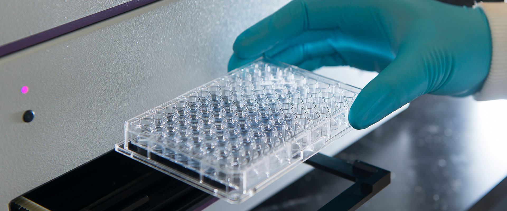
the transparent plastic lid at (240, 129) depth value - 381 millimetres
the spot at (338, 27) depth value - 515 millimetres
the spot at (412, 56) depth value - 434 millimetres
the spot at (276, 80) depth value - 440 millimetres
